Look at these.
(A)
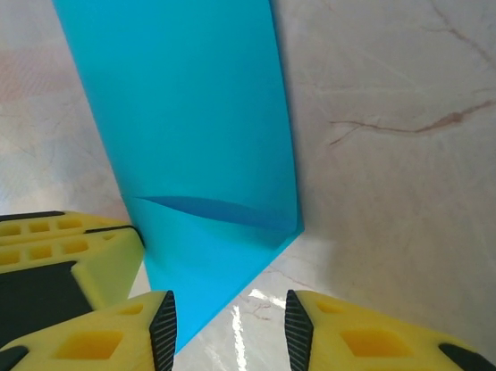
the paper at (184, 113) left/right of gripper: Left.
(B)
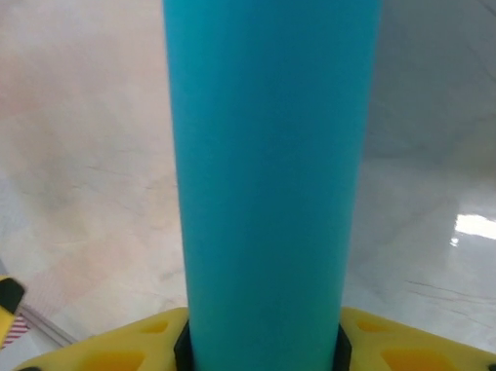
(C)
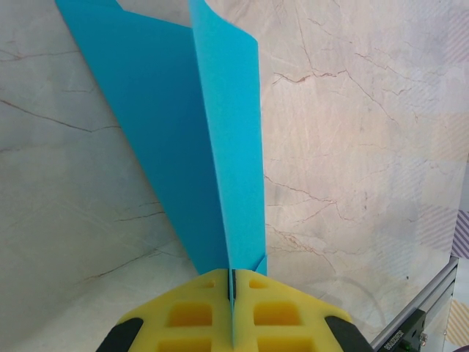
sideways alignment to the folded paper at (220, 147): 0.5 cm to the left.
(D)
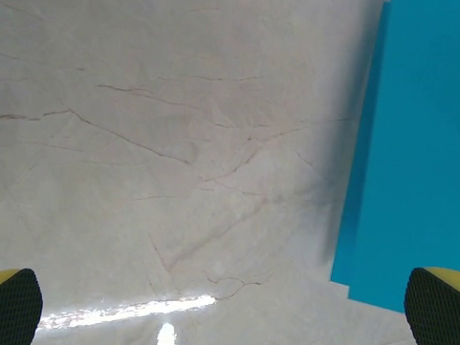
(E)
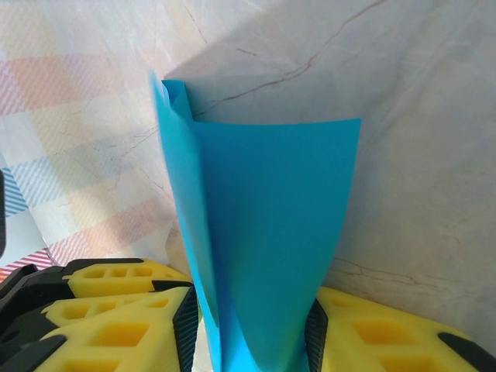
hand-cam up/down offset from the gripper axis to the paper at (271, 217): 3.2 cm up.
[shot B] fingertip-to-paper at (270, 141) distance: 5.6 cm.
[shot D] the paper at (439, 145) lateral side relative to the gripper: Right.
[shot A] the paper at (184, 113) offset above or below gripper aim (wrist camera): 4.2 cm up.
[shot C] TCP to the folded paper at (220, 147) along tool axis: 4.8 cm.
